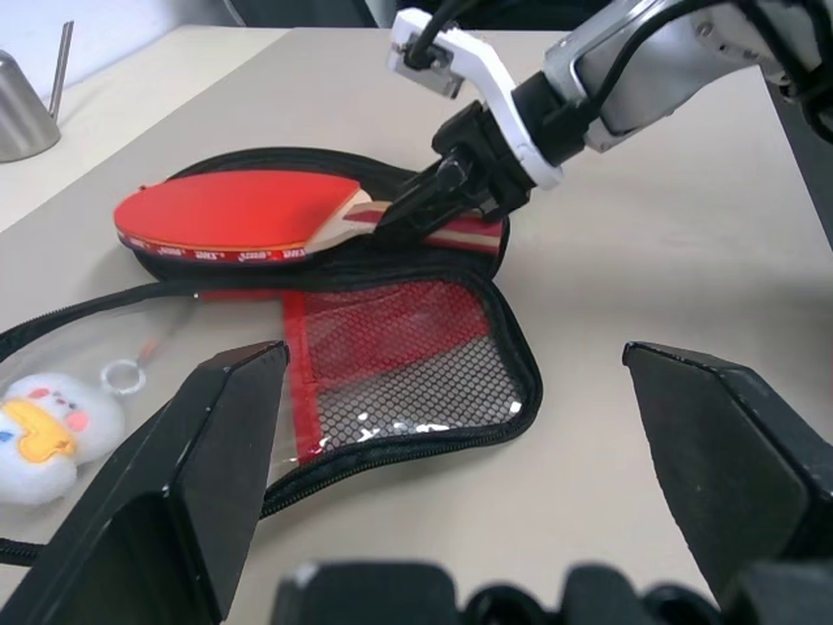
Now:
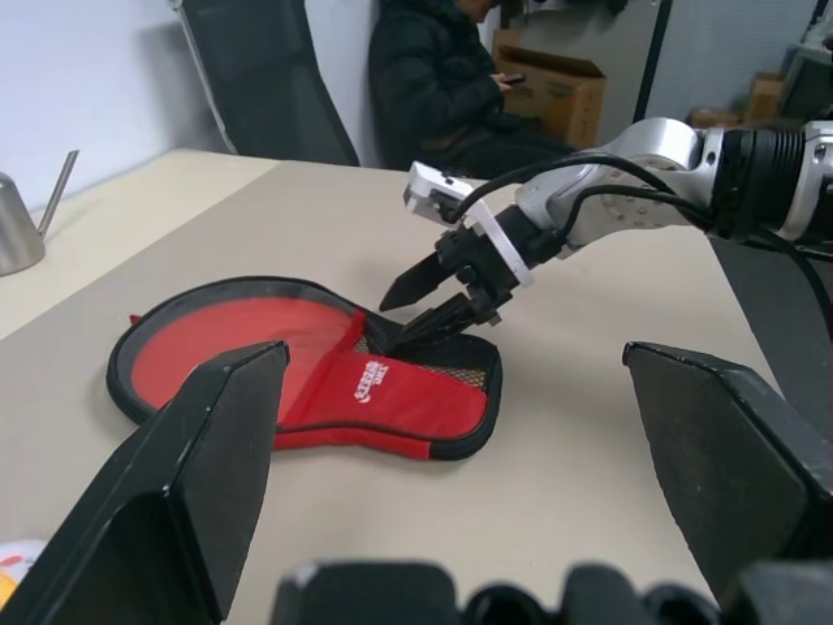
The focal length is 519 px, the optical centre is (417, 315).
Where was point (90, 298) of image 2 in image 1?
[104, 175]
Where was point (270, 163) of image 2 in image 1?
[277, 32]
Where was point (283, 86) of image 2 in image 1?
out of view
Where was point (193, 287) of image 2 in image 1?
[201, 158]
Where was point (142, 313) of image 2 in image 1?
[152, 184]
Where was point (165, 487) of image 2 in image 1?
on the gripper
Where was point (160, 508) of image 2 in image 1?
on the gripper
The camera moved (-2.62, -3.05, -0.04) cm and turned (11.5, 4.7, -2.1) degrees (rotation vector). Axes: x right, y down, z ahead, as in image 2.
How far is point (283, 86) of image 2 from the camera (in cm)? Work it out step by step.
Match in image 1: out of view, so can't triangulate
Depth by eye ≈ 94.8 cm
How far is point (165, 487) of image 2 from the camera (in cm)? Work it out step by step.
Match in image 1: it moves with the camera, so can't triangulate
Depth by eye ≈ 5.8 cm
